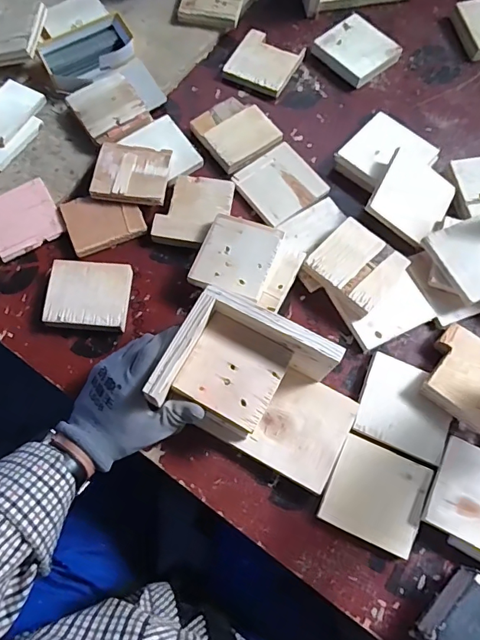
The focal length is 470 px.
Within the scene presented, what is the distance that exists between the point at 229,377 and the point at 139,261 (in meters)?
0.201

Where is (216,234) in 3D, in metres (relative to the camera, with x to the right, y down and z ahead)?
(-0.030, -0.098, 0.540)

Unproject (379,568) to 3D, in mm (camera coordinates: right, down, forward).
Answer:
(130, 241, 473)

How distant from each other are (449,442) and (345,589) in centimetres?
17.9

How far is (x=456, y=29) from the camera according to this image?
707mm

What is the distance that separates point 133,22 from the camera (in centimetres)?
67.6

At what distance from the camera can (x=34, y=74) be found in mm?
630

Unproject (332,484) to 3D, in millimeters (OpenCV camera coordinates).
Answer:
(89, 166, 486)

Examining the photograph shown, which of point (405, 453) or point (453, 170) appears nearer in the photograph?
point (405, 453)

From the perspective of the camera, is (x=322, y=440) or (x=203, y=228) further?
(x=203, y=228)

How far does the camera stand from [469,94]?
0.681m

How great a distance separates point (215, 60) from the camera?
68.0 cm

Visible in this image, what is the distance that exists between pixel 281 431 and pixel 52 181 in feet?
1.366

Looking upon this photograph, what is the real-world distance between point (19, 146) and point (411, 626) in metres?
0.696

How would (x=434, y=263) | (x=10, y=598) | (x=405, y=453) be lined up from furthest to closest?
1. (x=434, y=263)
2. (x=405, y=453)
3. (x=10, y=598)

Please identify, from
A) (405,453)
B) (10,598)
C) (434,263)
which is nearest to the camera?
(10,598)

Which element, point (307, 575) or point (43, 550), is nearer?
point (43, 550)

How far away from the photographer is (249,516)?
47.5 cm

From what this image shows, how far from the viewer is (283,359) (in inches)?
18.48

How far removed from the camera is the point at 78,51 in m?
0.632

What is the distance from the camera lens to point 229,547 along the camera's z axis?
0.609 m

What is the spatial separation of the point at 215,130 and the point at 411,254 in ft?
0.940

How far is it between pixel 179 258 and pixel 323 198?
0.634ft
